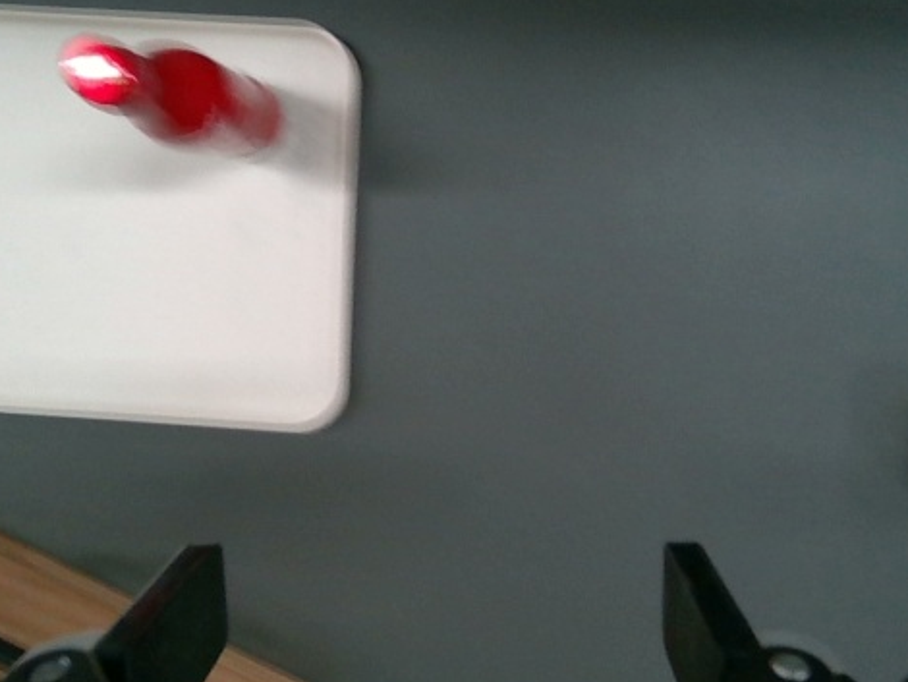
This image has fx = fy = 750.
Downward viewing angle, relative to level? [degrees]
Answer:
81
